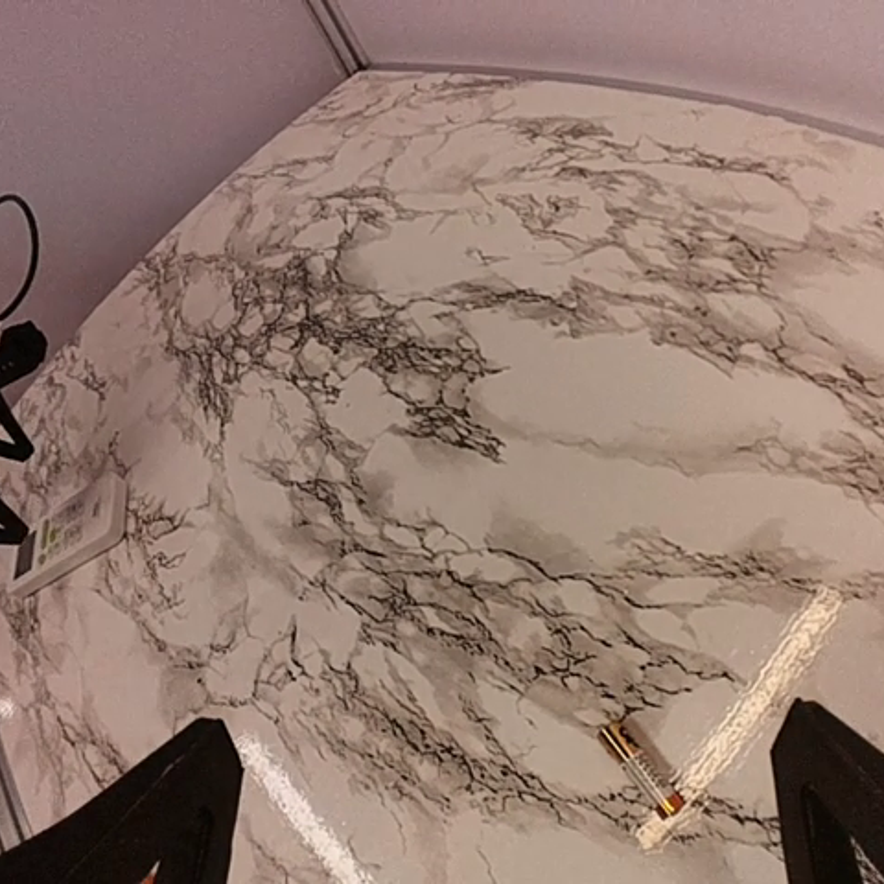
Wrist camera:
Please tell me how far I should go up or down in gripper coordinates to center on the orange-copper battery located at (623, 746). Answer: The TCP, moving up or down in gripper coordinates to center on the orange-copper battery located at (623, 746), needs to go 11.3 cm down.
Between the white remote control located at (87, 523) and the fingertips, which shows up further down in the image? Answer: The fingertips are further down in the image.
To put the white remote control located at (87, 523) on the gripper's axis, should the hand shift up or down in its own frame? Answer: To aim directly at the white remote control located at (87, 523), the end effector must shift, in its own frame, down.
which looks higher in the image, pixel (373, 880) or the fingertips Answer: In the image, the fingertips appear higher than pixel (373, 880).
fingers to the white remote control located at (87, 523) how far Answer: The separation between the fingertips and the white remote control located at (87, 523) measures 40.9 cm.
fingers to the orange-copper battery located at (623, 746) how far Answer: The separation between the fingertips and the orange-copper battery located at (623, 746) measures 14.7 cm.
